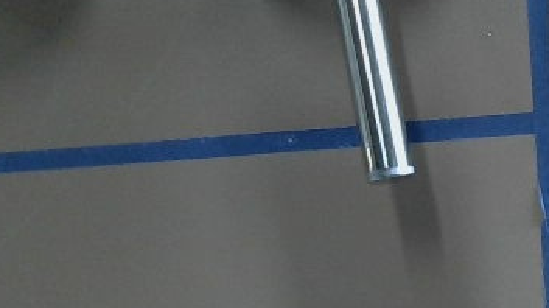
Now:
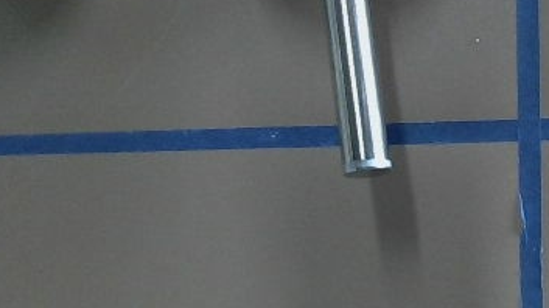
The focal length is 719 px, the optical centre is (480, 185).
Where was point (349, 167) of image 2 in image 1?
[373, 175]
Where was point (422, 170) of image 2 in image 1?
[440, 167]
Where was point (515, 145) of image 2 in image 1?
[532, 137]
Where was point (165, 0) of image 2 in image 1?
[171, 8]
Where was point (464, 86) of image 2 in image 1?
[478, 81]
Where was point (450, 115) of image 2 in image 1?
[465, 111]
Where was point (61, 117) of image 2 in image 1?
[75, 131]
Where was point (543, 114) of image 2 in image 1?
out of view
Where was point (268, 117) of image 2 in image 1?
[283, 121]
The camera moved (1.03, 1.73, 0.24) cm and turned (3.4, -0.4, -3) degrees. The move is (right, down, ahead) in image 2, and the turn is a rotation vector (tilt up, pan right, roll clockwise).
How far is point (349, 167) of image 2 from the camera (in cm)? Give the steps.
Match in image 1: (373, 175)
Lens distortion: small
Without the rotation = (373, 175) rotated by (-3.4, 0.4, 3) degrees = (378, 212)
Parallax in y = 212 - 167 = 45 px
Pixels from centre = 212 - 185 = 27 px
Depth = (focal length * move down - pixels from centre * move ahead) / parallax = (719 * 1.73 - 27 * 0.24) / 45 = (1243.87 - 6.48) / 45 = 1237.39 / 45 = 27.5 cm
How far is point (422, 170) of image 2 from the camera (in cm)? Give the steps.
Match in image 1: (440, 167)
Lens distortion: small
Without the rotation = (440, 167) rotated by (-3.4, 0.4, 3) degrees = (445, 208)
Parallax in y = 208 - 170 = 38 px
Pixels from centre = 208 - 185 = 23 px
Depth = (focal length * move down - pixels from centre * move ahead) / parallax = (719 * 1.73 - 23 * 0.24) / 38 = (1243.87 - 5.52) / 38 = 1238.35 / 38 = 32.6 cm
